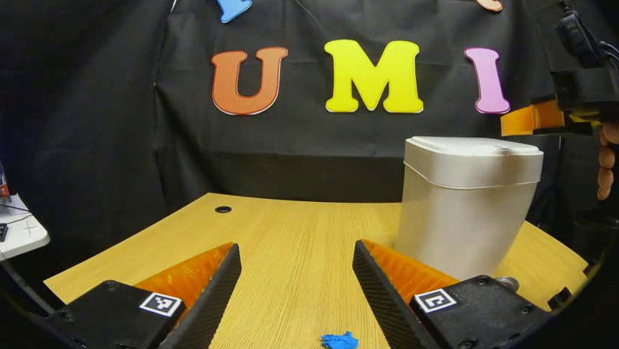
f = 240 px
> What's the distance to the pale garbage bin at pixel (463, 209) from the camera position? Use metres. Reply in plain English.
Estimated at 0.249 m.
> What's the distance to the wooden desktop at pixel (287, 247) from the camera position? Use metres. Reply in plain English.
Estimated at 0.513 m.
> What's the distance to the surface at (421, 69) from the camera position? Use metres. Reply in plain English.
Estimated at 0.674 m.
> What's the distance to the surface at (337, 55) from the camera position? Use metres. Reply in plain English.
Estimated at 0.709 m.
